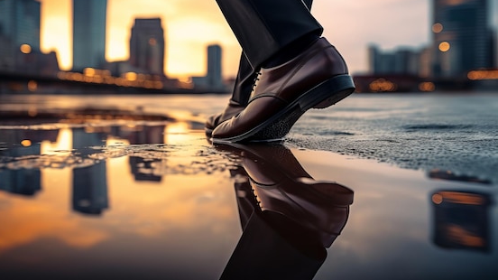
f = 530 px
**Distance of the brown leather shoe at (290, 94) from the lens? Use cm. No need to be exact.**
93 centimetres.

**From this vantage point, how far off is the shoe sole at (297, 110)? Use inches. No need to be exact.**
38 inches.

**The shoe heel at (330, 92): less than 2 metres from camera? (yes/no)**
Yes.

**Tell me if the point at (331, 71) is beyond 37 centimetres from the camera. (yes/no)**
Yes.

